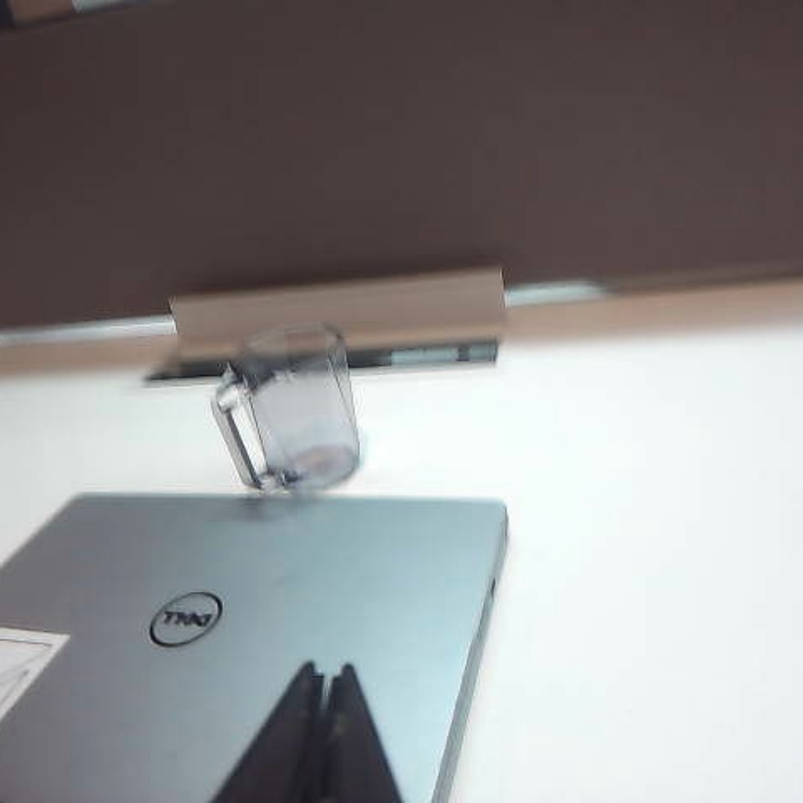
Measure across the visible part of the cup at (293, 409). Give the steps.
Real span ~ 9.4 cm
Endpoints: (216, 420), (351, 401)
Apparent span = sqrt((351 - 216)**2 + (420 - 401)**2) = 136 px
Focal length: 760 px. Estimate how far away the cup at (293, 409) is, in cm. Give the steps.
Distance from the camera = focal length * real span / apparent span = 760 * 9.4 / 136 = 52.5 cm
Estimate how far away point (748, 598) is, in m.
0.389
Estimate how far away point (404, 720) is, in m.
0.338
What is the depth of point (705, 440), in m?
0.517
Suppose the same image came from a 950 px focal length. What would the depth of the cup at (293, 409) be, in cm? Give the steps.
Distance from the camera = focal length * real span / apparent span = 950 * 9.4 / 136 = 65.7 cm
